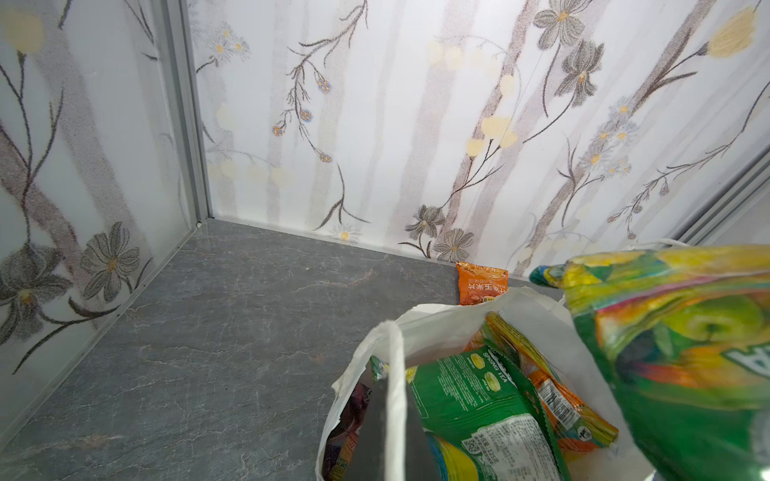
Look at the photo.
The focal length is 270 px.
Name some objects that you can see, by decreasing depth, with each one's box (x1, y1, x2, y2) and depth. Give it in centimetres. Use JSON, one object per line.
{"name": "small orange snack packet", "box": [456, 262, 509, 305], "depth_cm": 61.6}
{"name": "orange green snack packet", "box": [466, 312, 618, 461], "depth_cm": 22.6}
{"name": "green snack packet", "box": [406, 345, 570, 481], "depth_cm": 21.3}

